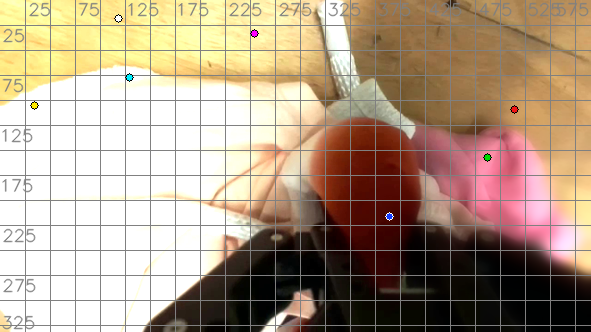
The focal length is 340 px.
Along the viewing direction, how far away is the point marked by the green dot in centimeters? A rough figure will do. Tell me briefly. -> About 20 cm.
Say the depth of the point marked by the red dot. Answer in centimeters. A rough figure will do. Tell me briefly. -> Around 22 cm.
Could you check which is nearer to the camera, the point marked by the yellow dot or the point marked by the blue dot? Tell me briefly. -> That would be the point marked by the blue dot.
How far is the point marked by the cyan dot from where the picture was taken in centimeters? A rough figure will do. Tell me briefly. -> It's roughly 20 cm from the lens.
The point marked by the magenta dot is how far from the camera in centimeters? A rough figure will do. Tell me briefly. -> It's roughly 20 cm from the lens.
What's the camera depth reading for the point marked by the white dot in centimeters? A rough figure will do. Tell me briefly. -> I'd estimate 19 cm.
